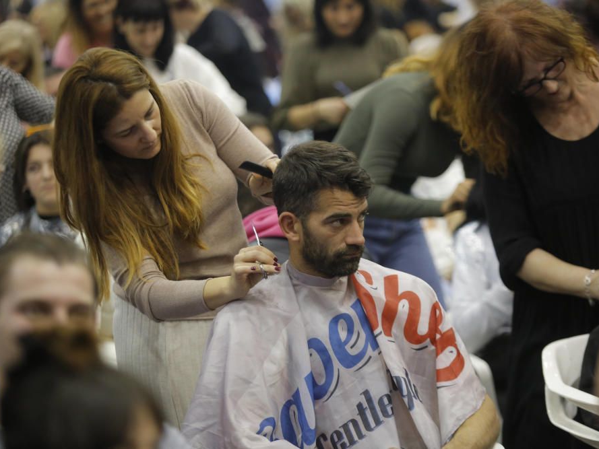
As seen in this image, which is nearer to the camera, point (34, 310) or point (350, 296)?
point (34, 310)

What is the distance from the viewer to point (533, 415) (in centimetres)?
540

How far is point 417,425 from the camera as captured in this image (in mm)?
4315

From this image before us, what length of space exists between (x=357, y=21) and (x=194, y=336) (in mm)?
3816

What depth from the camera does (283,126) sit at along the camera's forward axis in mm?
8423

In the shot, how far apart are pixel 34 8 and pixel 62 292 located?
1152 centimetres

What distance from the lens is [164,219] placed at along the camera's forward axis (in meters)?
4.65

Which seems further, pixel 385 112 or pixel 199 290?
pixel 385 112

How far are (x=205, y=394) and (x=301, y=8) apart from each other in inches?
351

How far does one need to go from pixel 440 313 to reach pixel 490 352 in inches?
98.0

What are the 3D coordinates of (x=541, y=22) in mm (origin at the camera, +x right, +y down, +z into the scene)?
(583, -487, 4754)

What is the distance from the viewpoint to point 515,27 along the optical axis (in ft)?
15.7

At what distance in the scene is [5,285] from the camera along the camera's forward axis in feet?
10.8

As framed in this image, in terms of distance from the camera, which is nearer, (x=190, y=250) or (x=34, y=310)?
(x=34, y=310)

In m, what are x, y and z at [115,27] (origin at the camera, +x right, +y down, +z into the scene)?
(-0.75, -0.81, 8.10)

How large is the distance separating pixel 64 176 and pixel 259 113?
5.56 m

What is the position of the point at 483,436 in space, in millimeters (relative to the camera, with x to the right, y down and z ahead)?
(401, 462, 4298)

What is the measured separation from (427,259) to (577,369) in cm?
137

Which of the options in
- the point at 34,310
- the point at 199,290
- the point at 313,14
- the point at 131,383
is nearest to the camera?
the point at 131,383

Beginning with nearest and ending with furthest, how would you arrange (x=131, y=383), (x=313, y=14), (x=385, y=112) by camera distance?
(x=131, y=383)
(x=385, y=112)
(x=313, y=14)

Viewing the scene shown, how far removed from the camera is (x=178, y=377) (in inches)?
187

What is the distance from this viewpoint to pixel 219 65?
33.2 feet

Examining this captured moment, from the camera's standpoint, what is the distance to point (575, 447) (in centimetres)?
519
